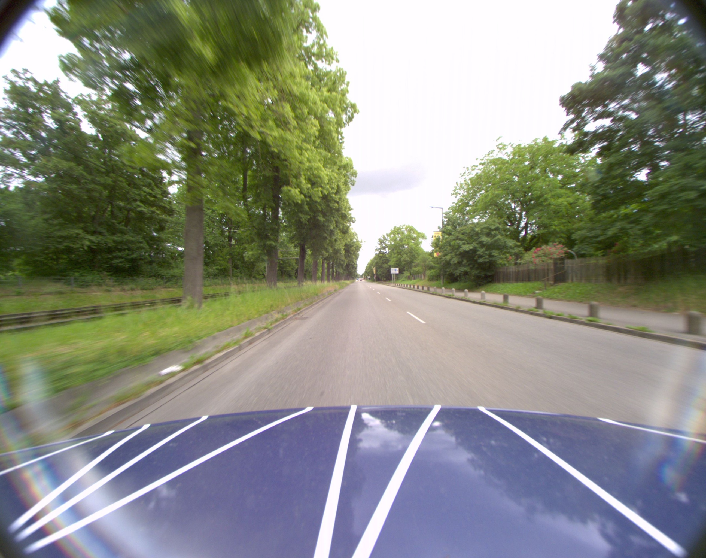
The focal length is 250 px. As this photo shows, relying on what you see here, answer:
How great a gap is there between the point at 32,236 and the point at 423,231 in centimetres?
7658

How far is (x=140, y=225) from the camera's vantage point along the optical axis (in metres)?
24.7

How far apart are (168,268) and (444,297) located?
29967 millimetres

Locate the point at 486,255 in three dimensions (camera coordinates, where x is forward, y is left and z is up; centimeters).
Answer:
(2220, -1183, 230)

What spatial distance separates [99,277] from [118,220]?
477cm

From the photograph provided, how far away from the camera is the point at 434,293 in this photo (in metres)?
24.2

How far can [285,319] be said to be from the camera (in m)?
9.48

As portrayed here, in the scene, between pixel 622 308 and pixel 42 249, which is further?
pixel 42 249

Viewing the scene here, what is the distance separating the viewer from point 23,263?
1642cm

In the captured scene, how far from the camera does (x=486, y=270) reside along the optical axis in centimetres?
2439

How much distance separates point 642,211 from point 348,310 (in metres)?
15.0

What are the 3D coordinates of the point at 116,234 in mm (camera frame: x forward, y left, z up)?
(19570, 18764, 3735)

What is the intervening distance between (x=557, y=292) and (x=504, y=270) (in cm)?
741

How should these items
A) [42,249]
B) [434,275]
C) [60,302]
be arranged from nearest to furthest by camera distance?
[60,302] → [42,249] → [434,275]

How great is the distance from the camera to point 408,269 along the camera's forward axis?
7231 cm

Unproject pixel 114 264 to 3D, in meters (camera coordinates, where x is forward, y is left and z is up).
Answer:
(18.93, 18.32, 1.28)

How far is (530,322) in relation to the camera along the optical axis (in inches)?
361

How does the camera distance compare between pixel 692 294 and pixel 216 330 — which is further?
pixel 692 294

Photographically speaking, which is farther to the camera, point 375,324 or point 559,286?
point 559,286

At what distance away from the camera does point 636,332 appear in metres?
6.61

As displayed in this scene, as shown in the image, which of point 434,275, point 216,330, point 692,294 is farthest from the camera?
point 434,275

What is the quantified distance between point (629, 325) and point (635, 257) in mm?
7013

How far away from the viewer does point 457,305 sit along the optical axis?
15103 millimetres
